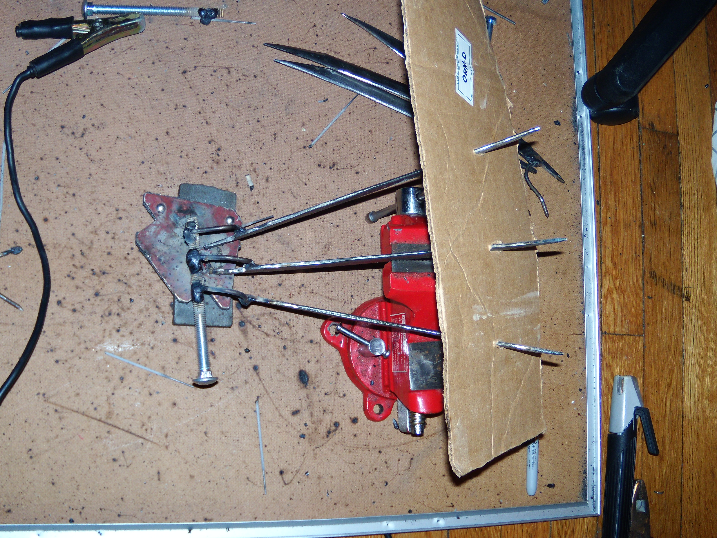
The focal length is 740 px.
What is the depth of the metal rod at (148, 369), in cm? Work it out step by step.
Opposite edges: (105, 352), (192, 386)
Physical span ≈ 7.8 cm
Span in pixels = √((192 − 105)² + (386 − 352)²) = 93 px
Depth = focal length × physical span ÷ span in pixels = 740 × 7.8 ÷ 93 = 62.1 cm
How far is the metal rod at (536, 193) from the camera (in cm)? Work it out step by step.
Opposite edges: (531, 164), (546, 217)
Physical span ≈ 5.5 cm
Span in pixels = √((546 − 531)² + (217 − 164)²) = 55 px
Depth = focal length × physical span ÷ span in pixels = 740 × 5.5 ÷ 55 = 74.0 cm
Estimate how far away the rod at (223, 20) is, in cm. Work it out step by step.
Opposite edges: (191, 18), (256, 23)
Physical span ≈ 5.9 cm
Span in pixels = √((256 − 191)² + (23 − 18)²) = 65 px
Depth = focal length × physical span ÷ span in pixels = 740 × 5.9 ÷ 65 = 67.2 cm
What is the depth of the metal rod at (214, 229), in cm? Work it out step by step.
Opposite edges: (194, 232), (239, 226)
Physical span ≈ 3.7 cm
Span in pixels = √((239 − 194)² + (232 − 226)²) = 45 px
Depth = focal length × physical span ÷ span in pixels = 740 × 3.7 ÷ 45 = 60.8 cm
